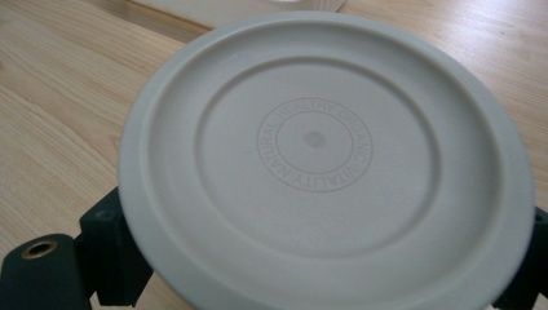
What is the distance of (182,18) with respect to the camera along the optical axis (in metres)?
0.261

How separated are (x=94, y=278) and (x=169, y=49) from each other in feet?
0.720

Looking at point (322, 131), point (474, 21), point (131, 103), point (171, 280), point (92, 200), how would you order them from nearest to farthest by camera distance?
1. point (171, 280)
2. point (322, 131)
3. point (92, 200)
4. point (131, 103)
5. point (474, 21)

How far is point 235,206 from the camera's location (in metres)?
0.069

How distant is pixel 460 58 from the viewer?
0.754 ft

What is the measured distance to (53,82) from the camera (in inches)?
8.81

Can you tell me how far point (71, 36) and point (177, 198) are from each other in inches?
10.96

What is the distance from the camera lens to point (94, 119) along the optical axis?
201 millimetres

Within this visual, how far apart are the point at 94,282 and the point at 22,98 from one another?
0.223 m

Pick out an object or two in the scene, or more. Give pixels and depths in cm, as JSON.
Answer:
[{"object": "round off-white container", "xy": [323, 149], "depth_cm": 7.9}]

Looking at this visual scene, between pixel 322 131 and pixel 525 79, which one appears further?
pixel 525 79

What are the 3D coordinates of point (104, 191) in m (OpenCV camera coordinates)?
(-0.102, 0.022, 0.168)

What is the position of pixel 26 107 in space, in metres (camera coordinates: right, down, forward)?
(-0.185, -0.035, 0.209)

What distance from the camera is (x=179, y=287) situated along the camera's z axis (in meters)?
0.054

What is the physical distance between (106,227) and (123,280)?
1.4 cm

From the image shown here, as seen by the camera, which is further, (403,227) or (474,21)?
(474,21)

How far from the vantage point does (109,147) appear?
0.186 m

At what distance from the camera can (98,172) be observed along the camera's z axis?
176mm
